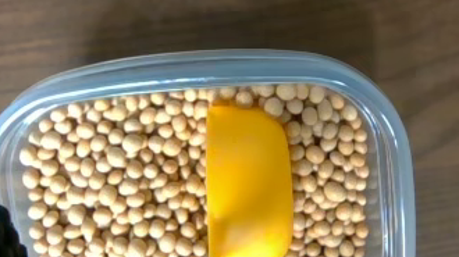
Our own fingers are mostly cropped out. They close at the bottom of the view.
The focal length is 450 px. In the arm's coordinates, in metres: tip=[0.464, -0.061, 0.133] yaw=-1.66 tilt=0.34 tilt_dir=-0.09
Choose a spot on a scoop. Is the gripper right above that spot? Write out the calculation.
Scoop: pixel (248, 157)
Where the gripper would land: (234, 160)
Error right in the image ≈ 0.005 m
Error up in the image ≈ 0.000 m
Image right, in the arm's axes = (cos(yaw), sin(yaw)) = (cos(-1.66), sin(-1.66)) = (-0.089, -0.996)
Image up, in the arm's axes = (-sin(yaw), cos(yaw)) = (0.996, -0.089)
Move = error right · image right + error up · image up = 0.005 · (-0.089, -0.996) + 0.000 · (0.996, -0.089) = (0.000, -0.005) m
Target = tip + move = (0.464, -0.061) + (0.000, -0.005) = (0.464, -0.066) m
Length of the move = √(0.000² + (-0.005)²) = 0.005 m
Lined up (within 0.02 m)? 0.005 < 0.02, so yes
